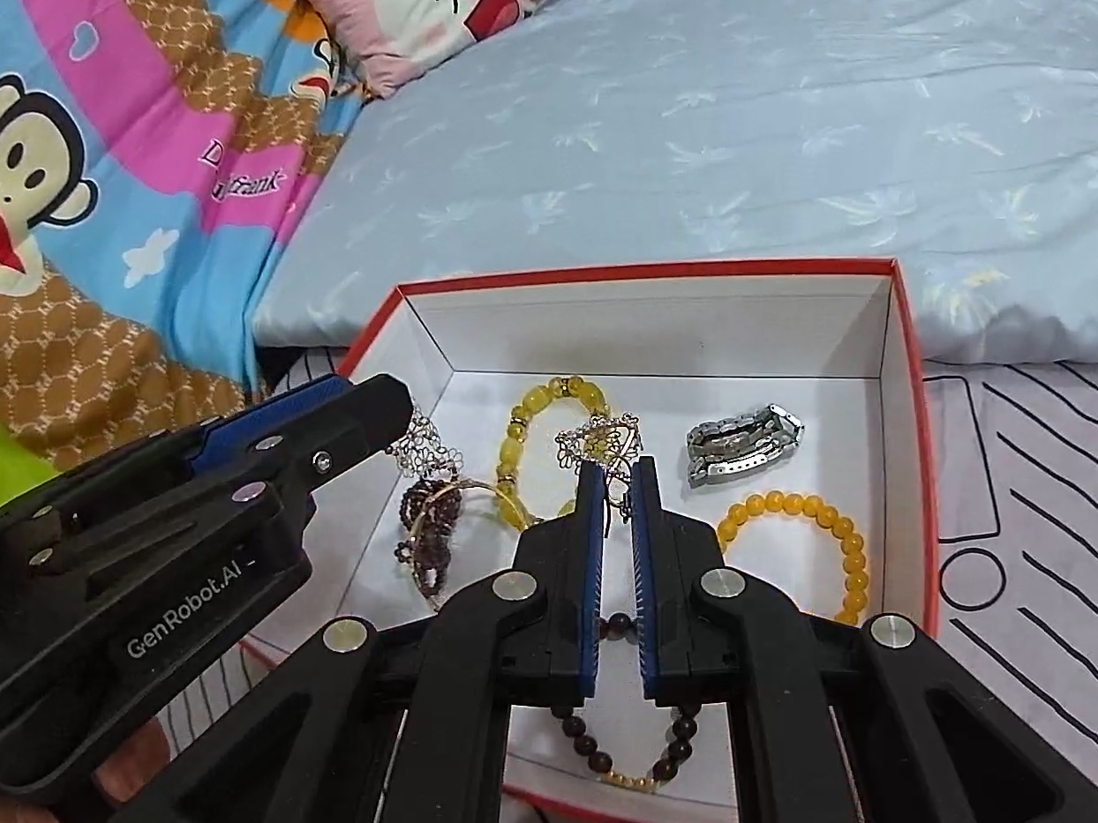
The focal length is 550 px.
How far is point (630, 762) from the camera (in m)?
0.141
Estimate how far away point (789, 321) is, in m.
0.212
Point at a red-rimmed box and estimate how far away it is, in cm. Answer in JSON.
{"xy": [912, 370], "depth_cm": 15.0}
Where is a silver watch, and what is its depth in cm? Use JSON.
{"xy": [744, 445], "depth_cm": 20.8}
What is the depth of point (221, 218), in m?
0.406
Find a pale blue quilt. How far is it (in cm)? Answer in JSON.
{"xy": [793, 123], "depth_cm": 33.0}
